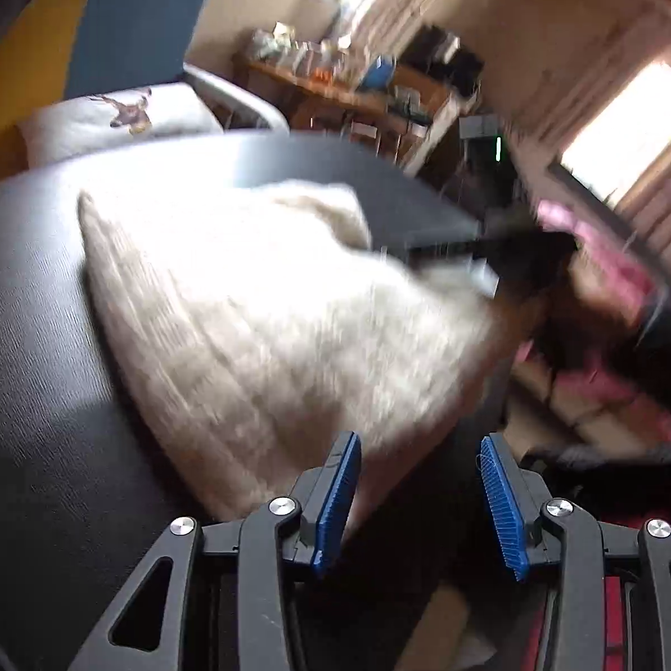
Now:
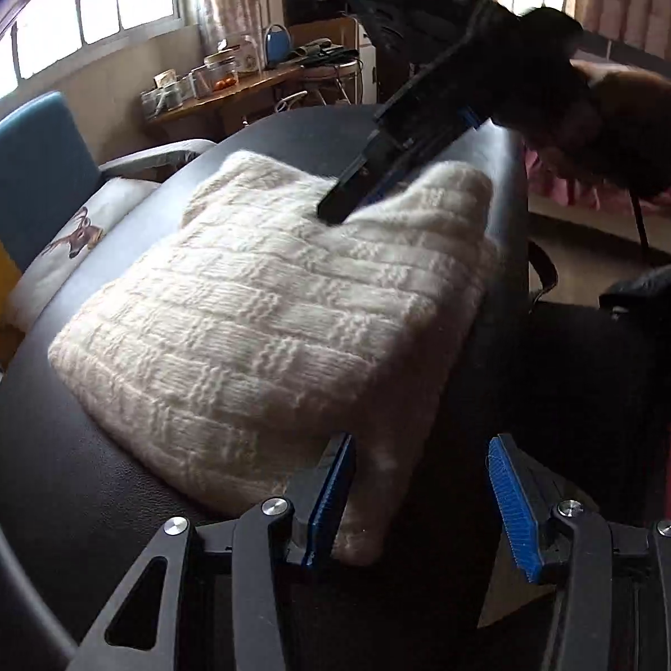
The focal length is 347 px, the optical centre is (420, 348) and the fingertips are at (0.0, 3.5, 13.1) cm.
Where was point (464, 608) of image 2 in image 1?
[401, 649]
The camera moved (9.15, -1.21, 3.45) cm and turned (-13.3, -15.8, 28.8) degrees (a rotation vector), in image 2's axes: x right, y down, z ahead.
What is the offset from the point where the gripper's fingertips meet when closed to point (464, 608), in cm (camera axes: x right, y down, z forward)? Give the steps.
Match in image 1: (401, 649)
Lens distortion: too large to triangulate
Depth ≈ 14.3 cm
Right of the camera ≈ 2.3 cm
Down from the camera ≈ 13.6 cm
From the fingertips = (right, down, depth) - fingertips = (2.3, 13.6, 14.3) - (0.0, 3.5, 13.1) = (2.3, 10.1, 1.2) cm
Between the fingers? no
